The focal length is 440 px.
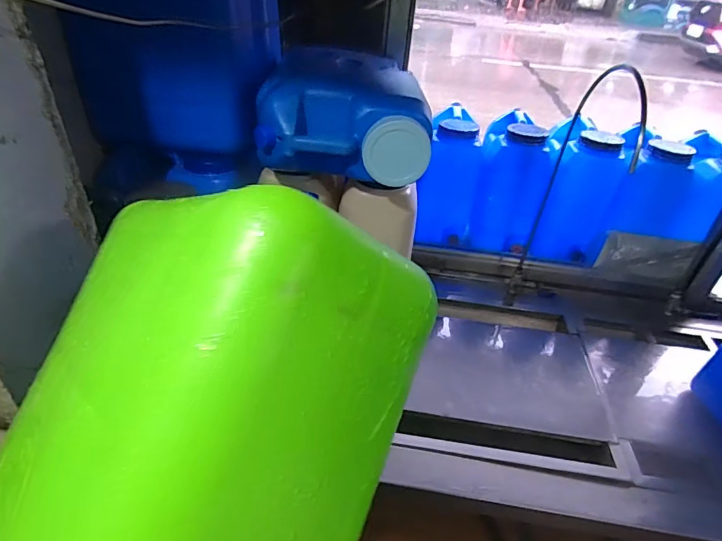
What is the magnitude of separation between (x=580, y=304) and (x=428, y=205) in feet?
1.861

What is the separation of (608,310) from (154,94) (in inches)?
51.75

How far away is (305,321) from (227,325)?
39mm

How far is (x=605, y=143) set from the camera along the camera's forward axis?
1.306 m

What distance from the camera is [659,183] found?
131.7cm

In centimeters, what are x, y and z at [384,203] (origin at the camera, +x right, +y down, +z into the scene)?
(5.2, -14.7, 96.5)

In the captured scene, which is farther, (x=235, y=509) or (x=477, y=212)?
(x=477, y=212)

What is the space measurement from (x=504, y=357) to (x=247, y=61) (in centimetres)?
96.7

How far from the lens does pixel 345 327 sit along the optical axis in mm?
240

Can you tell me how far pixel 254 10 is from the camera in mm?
944

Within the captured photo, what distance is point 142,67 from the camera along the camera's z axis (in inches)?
33.71

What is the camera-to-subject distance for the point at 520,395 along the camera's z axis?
3.520ft

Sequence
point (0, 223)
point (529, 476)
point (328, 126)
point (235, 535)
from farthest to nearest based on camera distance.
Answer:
1. point (529, 476)
2. point (328, 126)
3. point (0, 223)
4. point (235, 535)

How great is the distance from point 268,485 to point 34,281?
1.981 ft

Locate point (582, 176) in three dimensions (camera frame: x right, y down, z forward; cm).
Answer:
(69.3, -29.5, 137.8)

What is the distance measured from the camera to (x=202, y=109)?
907mm

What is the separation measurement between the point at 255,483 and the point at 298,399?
1.65 inches

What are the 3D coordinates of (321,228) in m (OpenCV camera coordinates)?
(-0.021, -0.023, 0.238)

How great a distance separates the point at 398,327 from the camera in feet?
0.869

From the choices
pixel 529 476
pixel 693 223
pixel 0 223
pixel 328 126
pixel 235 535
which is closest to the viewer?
pixel 235 535

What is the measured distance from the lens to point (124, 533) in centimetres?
19.7

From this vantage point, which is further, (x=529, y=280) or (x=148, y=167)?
(x=529, y=280)
